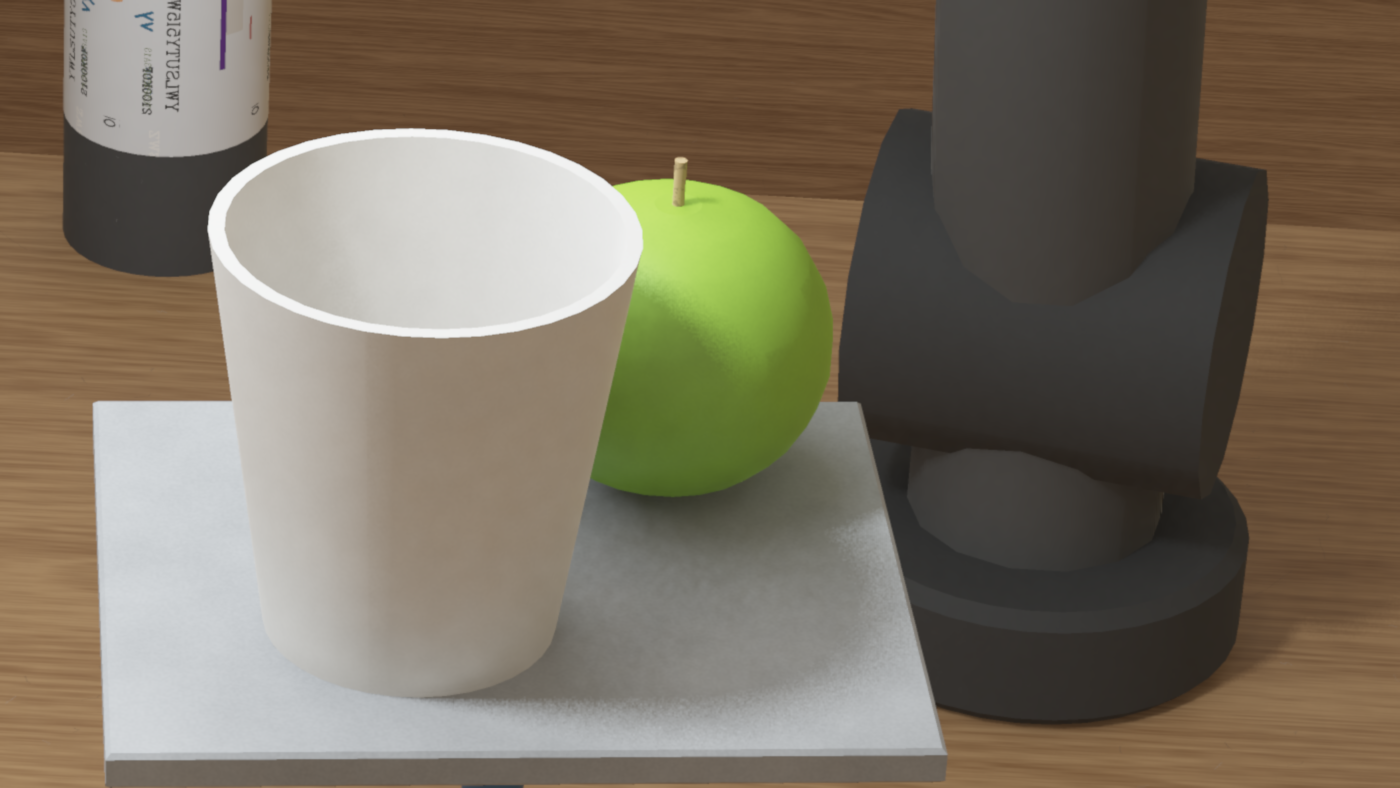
Q1. depth check: the point at column 126, row 46 vs the cup at column 412, row 430, which is farther
A1. point at column 126, row 46

Q2. Looking at this photo, what's the depth of the point at column 704, row 442 (feet)? Leave out the unit.
A2. 4.1

Q3. Which lies at the greater depth: the point at column 107, row 251 or the point at column 116, row 515?
A3. point at column 107, row 251

Q4. How far is the point at column 1005, row 606 from where the picture was taken (feet)? Leave out the unit.
A4. 5.3

Q5. In this image, is the point at column 1248, row 160 over 20 feet away from the camera?
A5. no

Q6. I want to know how far the cup at column 412, row 430 is from the point at column 107, row 251. Report lengths in feet. Leave out the unit.
A6. 2.1

Q7. Less than 9 feet between the lens and the point at column 847, row 256?
A7. yes

